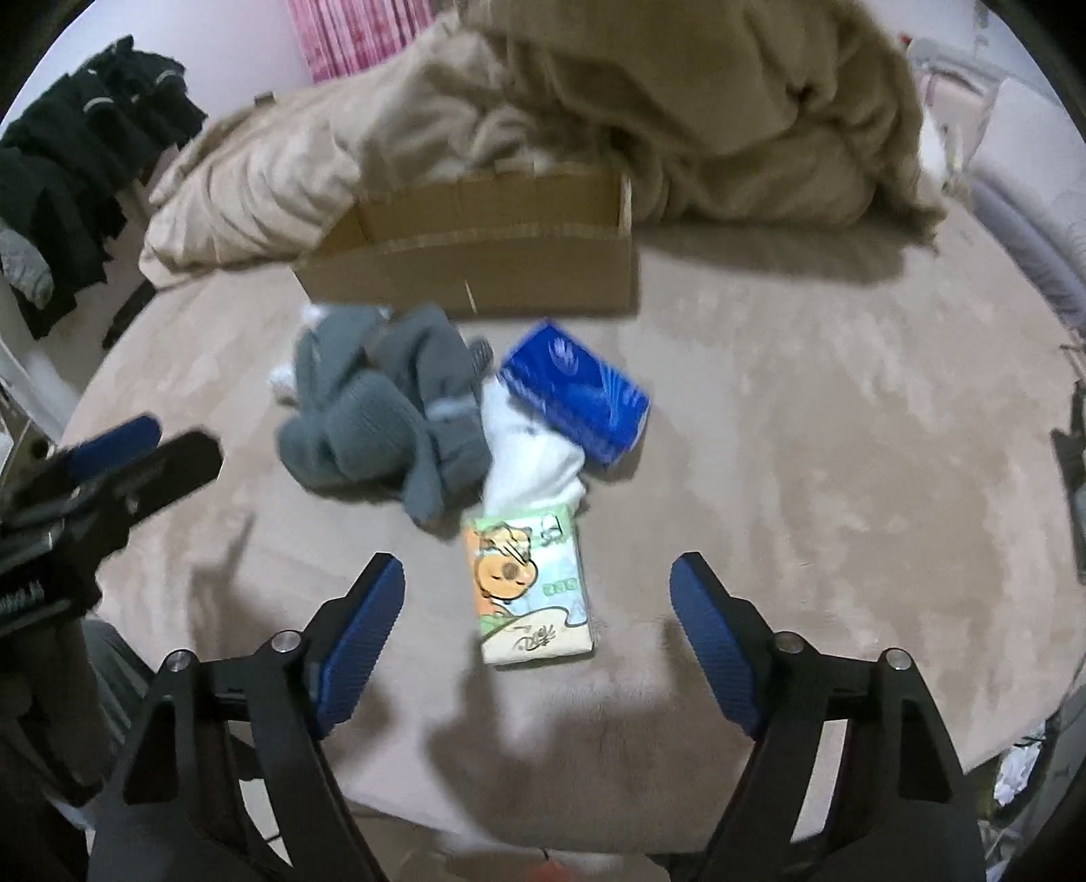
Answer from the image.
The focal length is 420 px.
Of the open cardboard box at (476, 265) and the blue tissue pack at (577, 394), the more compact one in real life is the blue tissue pack.
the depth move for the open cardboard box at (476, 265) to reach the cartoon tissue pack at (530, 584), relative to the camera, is closer
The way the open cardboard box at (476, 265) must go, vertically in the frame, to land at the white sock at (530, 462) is down.
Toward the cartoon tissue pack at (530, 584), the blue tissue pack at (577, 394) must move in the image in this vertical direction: down.
